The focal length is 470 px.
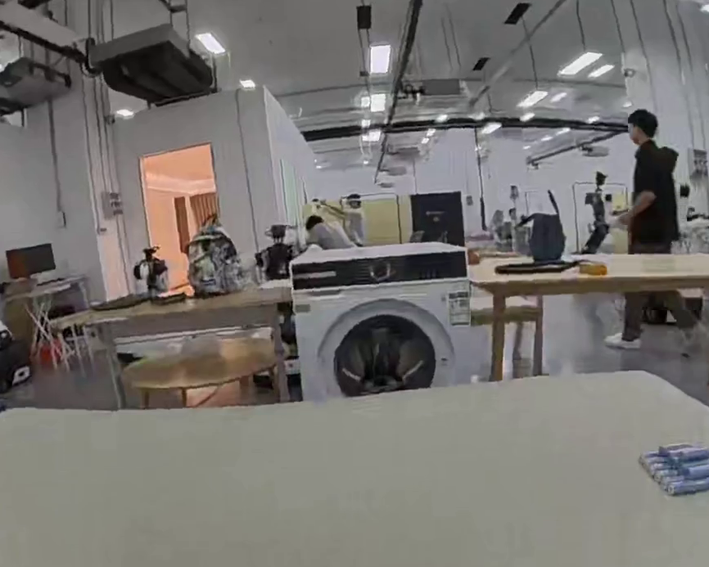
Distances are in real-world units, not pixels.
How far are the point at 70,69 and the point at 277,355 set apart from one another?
6.133 m

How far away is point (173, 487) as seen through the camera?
0.676 metres

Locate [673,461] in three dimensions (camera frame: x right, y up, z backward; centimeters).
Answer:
(51.9, -25.0, -60.0)

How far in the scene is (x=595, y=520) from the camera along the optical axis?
0.521 metres

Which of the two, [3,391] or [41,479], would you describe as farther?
[3,391]

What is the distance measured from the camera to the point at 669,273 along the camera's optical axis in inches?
61.14

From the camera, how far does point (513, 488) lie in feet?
2.045

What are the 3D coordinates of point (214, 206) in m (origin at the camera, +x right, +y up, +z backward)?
(-1.997, 1.166, -6.579)

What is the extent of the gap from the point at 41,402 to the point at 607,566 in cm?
363.1

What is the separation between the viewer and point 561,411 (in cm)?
87.8

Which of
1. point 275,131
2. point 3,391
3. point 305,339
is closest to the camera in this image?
point 305,339

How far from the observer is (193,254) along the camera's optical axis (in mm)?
1821

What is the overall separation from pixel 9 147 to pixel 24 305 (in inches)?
102.06

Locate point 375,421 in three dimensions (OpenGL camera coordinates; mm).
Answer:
(46, -276, -911)

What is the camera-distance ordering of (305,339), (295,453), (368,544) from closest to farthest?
(368,544)
(295,453)
(305,339)

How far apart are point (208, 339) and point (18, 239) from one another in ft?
14.957

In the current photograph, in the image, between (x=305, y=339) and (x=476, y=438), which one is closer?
(x=476, y=438)

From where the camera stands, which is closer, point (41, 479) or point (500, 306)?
point (41, 479)

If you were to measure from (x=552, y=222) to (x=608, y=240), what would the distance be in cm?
512.3

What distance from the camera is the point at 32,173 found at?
17.614ft

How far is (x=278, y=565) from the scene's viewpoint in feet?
1.603

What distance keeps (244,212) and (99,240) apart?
82.46 inches

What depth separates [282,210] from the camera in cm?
684.8
